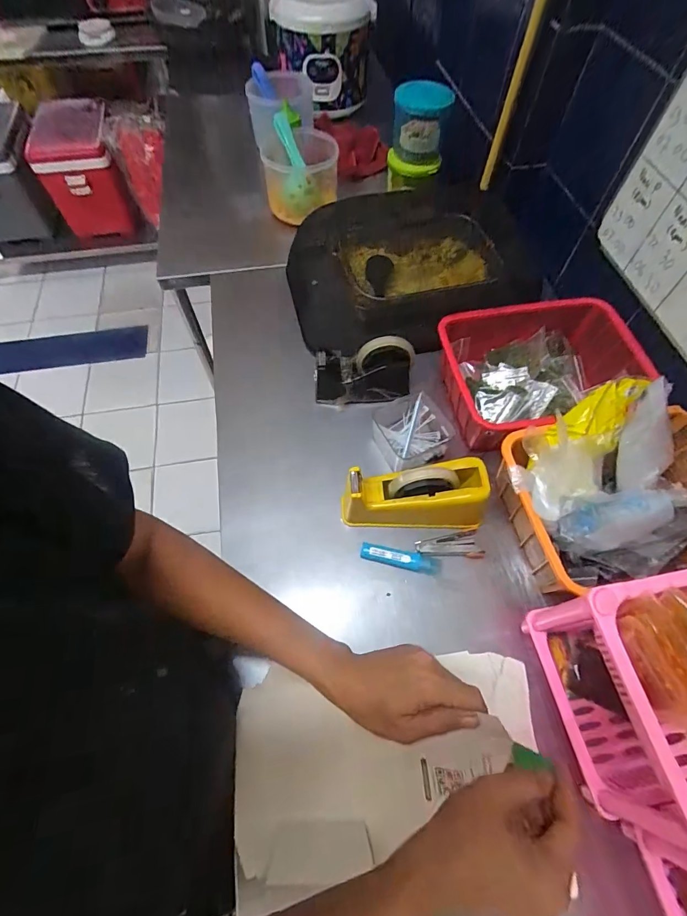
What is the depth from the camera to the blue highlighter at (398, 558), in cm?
57.2
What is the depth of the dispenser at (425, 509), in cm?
57.2
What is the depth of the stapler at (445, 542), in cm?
57.5
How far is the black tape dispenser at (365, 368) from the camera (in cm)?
67.4
